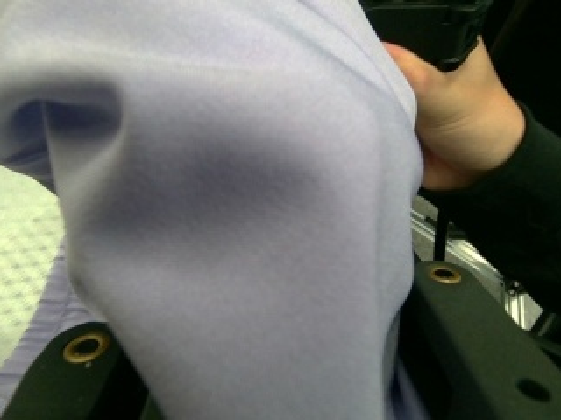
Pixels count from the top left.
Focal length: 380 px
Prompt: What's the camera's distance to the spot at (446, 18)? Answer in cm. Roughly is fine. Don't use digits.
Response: sixteen centimetres

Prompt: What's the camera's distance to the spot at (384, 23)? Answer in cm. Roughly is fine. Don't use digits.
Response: seventeen centimetres

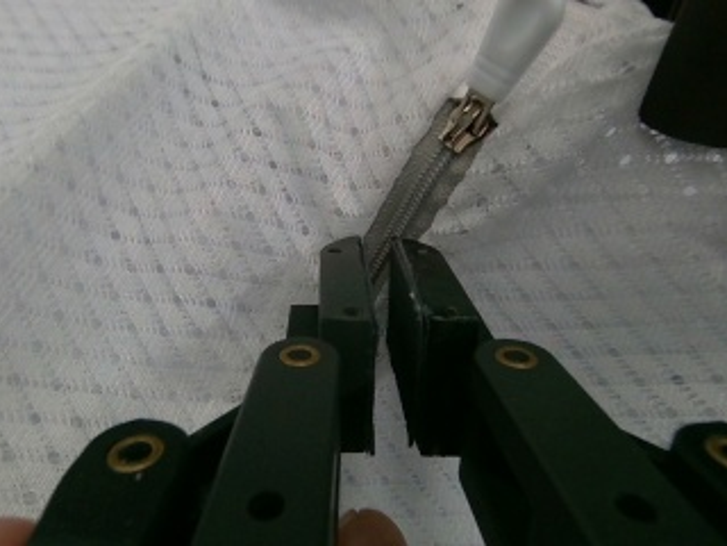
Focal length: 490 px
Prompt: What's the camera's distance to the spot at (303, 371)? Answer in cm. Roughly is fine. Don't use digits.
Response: seven centimetres

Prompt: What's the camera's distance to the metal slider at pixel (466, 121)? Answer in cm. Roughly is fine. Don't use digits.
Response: twelve centimetres

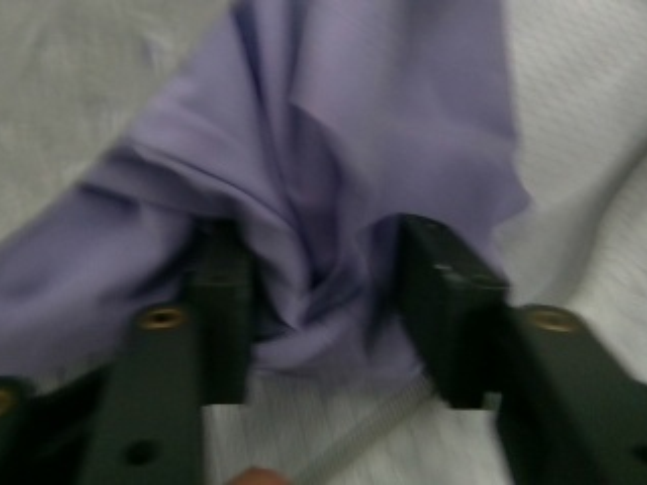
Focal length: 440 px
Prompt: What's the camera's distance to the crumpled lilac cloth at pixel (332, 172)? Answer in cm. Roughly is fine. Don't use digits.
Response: nine centimetres

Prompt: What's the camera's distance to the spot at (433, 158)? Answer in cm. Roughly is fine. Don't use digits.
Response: ten centimetres

